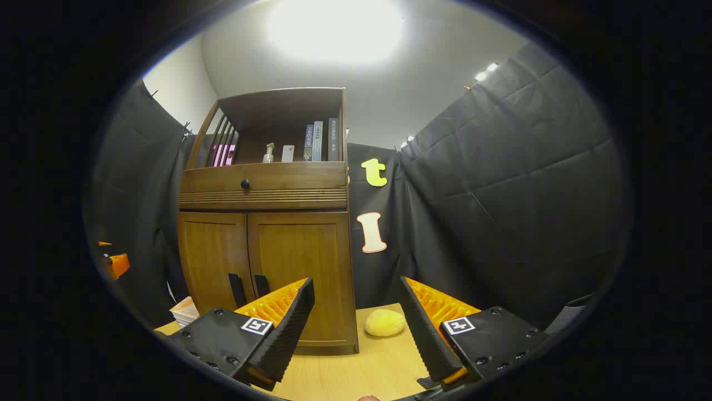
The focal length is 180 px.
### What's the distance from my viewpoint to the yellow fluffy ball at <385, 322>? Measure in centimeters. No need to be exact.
I'd say 59 centimeters.

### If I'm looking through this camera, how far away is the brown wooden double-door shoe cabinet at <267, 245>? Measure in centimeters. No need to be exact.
41 centimeters or so.

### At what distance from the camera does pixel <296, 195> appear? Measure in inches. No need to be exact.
Estimated at 18 inches.

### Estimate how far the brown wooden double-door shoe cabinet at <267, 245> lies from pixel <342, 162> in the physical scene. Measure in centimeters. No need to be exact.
Estimated: 34 centimeters.

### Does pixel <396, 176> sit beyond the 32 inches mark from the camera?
yes

